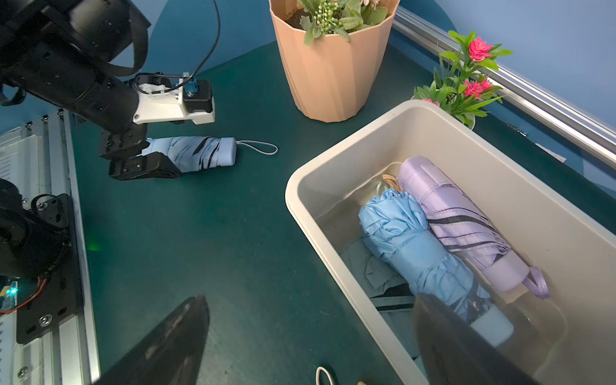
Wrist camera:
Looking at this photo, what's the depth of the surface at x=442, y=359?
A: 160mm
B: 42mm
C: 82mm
C
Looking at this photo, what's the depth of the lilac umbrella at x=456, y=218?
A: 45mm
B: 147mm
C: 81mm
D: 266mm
D
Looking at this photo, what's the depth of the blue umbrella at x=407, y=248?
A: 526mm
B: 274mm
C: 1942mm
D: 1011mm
B
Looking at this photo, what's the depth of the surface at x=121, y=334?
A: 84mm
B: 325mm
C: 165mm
B
